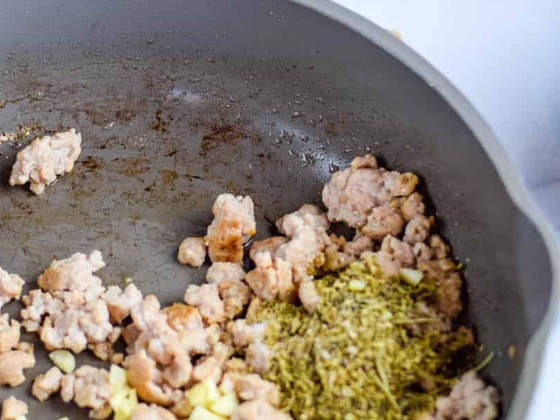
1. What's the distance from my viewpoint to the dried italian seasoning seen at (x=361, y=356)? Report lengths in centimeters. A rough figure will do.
about 62cm
